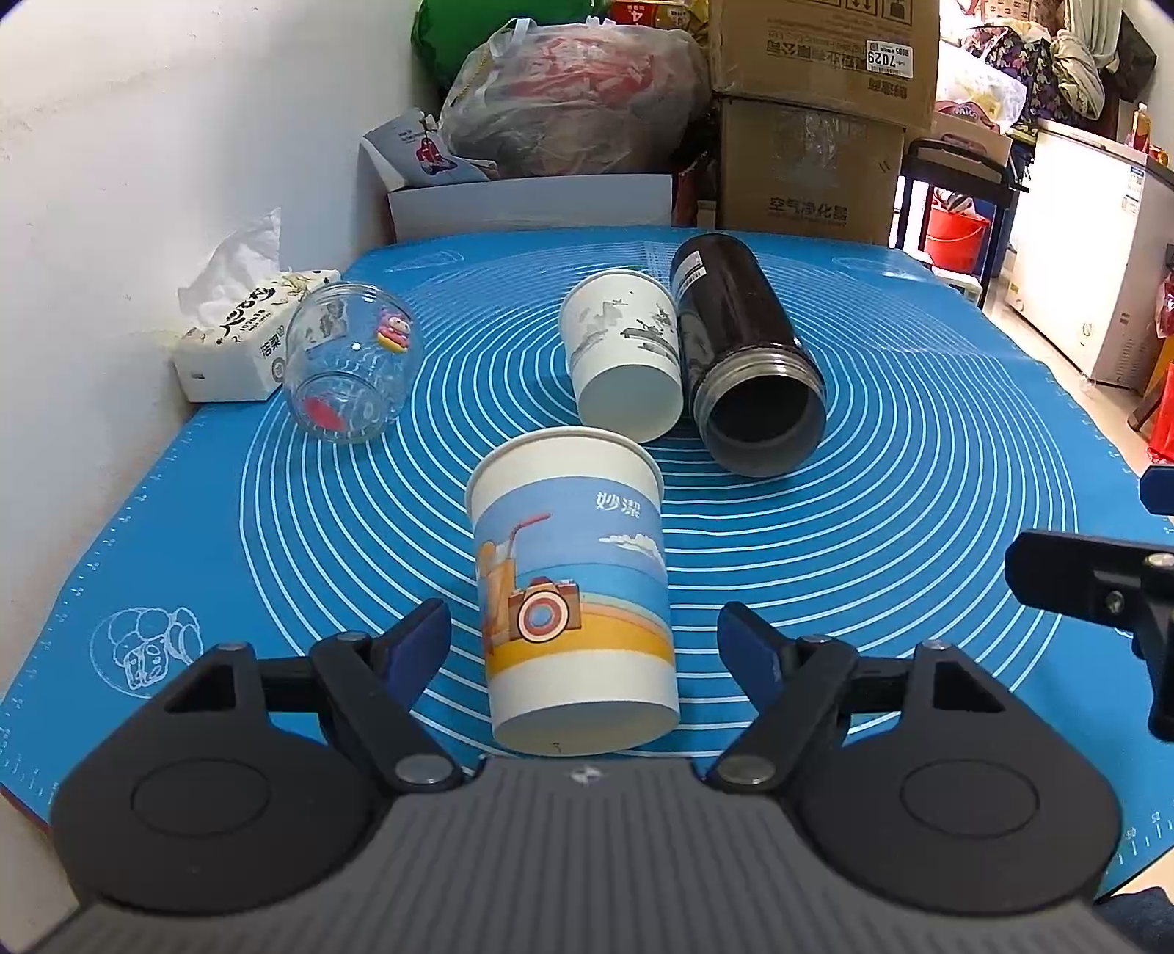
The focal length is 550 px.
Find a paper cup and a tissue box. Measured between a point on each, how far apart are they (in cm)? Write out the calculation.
Paper cup: at (564, 505), depth ≈ 14.1 cm
Tissue box: at (238, 359), depth ≈ 30.5 cm
Gap across the image ≈ 24.2 cm
Depth gap = 30.5 − 14.1 = 16.4 cm
Distance = √(gap across the image² + depth gap²) = √(24.2² + 16.4²) = 29.2 cm
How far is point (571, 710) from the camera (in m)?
0.118
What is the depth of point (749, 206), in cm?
62.3
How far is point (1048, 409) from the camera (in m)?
0.292
